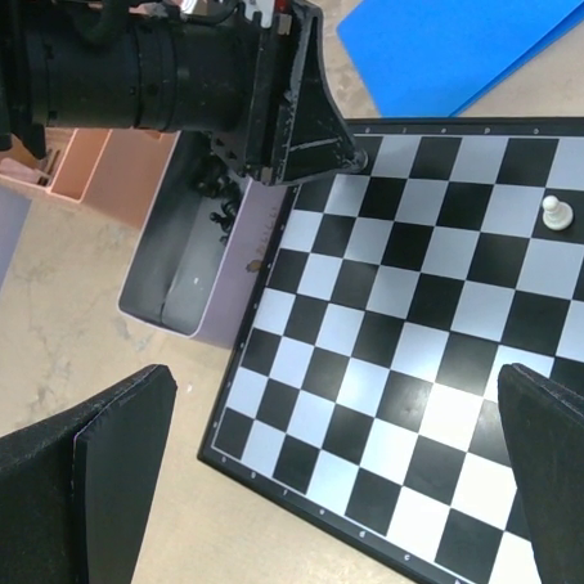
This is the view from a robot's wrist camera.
how much left or right till im lined up with the cream-white pawn at (x=558, y=215)
Use inches. 4.8 to the right
How distant is the board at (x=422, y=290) from the gripper fingertips? Use inches. 8.4
